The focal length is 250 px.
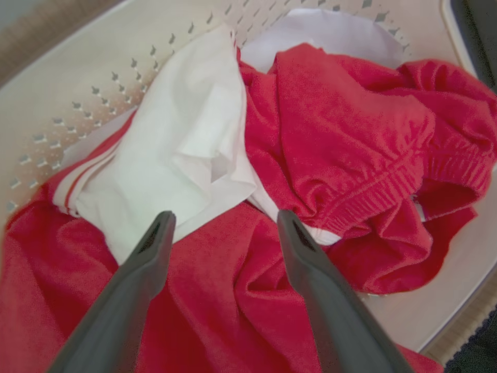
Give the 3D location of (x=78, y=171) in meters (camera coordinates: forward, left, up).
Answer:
(0.144, 0.105, 0.009)

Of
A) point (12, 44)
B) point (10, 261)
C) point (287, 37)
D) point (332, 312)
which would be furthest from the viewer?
point (287, 37)

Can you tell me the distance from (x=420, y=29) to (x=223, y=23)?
0.374 ft

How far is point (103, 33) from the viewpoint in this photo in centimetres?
10.7

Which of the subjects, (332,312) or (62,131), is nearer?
(332,312)

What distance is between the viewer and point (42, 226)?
14.1cm

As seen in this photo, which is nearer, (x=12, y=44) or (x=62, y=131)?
(x=12, y=44)

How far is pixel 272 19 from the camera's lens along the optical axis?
0.18m

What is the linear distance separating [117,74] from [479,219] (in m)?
0.24

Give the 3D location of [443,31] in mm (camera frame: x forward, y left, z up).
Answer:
(148, -108, 86)

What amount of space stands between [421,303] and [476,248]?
0.05m

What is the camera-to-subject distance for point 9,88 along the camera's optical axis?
9.0 cm

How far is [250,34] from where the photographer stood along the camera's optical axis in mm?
181

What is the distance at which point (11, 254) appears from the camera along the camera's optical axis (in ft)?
0.40

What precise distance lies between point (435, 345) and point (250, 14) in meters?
0.23

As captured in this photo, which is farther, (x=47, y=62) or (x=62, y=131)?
(x=62, y=131)

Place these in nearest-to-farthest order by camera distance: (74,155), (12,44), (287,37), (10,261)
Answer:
1. (12,44)
2. (10,261)
3. (74,155)
4. (287,37)

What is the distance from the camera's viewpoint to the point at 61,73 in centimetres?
10.6

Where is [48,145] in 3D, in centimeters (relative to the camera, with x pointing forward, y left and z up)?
(13.2, 11.4, 2.4)

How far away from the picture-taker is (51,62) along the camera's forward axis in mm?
98

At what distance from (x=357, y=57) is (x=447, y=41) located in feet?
0.17

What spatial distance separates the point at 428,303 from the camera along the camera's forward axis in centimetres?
16.2

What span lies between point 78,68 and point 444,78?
19.6 cm
